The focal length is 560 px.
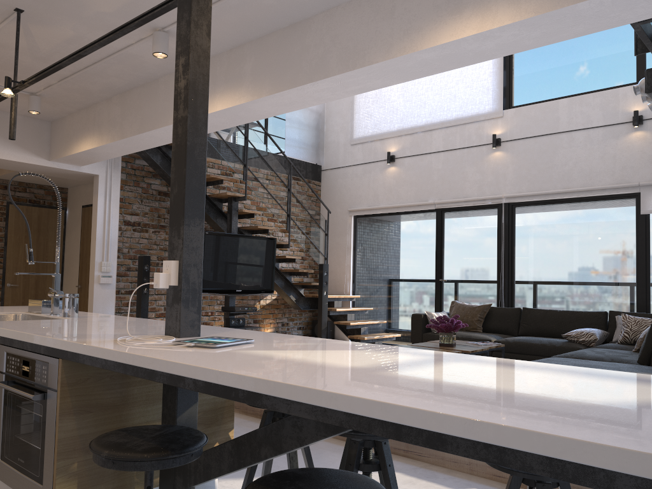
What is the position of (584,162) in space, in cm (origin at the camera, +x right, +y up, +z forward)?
(314, 110, 685)

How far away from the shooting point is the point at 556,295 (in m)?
7.06

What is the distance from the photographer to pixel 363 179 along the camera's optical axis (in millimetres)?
9114

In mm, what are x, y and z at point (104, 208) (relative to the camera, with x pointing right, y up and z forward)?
(-2667, 538, 6804)

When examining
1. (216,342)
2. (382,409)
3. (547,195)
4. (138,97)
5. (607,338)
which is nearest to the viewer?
(382,409)

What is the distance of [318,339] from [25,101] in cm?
487

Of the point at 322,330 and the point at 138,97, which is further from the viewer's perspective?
the point at 322,330

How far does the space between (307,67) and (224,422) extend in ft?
7.58

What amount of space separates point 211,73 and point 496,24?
236 cm

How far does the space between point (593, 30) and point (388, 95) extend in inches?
244

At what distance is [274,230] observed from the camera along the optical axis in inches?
350

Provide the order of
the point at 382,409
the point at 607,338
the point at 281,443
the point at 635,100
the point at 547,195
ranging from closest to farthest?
the point at 382,409
the point at 281,443
the point at 607,338
the point at 635,100
the point at 547,195

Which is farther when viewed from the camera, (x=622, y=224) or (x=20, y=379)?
(x=622, y=224)

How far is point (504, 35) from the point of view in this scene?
9.51ft

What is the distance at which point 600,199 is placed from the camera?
6.77 meters

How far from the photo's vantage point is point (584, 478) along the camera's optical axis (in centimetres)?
84

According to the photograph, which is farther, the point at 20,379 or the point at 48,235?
the point at 48,235

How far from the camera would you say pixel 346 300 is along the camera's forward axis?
8894 mm

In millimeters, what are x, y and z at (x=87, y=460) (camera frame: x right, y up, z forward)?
(-878, -762, 2080)

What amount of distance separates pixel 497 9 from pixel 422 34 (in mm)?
435

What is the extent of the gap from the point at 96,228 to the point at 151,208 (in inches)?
30.8

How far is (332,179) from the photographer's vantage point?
9551mm

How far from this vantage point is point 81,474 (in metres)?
2.06
